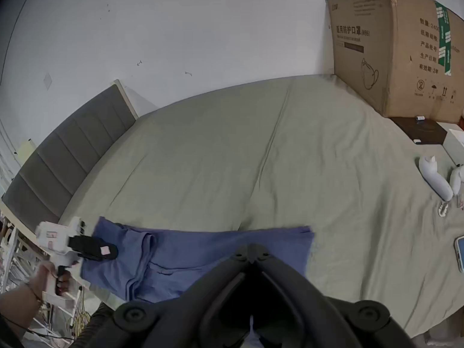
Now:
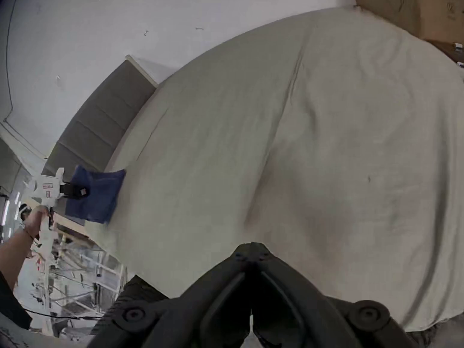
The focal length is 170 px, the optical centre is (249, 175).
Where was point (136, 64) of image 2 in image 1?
[123, 91]
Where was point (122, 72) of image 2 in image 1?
[108, 95]
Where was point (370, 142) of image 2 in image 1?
[316, 225]
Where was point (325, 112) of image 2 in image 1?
[284, 195]
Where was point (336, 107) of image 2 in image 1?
[294, 191]
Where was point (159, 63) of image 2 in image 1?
[144, 97]
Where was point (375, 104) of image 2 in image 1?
[327, 190]
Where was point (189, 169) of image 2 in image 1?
[164, 226]
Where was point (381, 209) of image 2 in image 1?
[318, 278]
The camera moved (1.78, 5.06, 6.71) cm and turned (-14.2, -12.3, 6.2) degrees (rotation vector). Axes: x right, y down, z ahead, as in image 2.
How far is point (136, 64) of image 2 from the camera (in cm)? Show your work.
In image 1: (123, 91)
Lens distortion: too large to triangulate
Estimated depth ≈ 93.6 cm
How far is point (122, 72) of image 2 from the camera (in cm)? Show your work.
In image 1: (108, 95)
Lens distortion: too large to triangulate
Estimated depth ≈ 83.1 cm
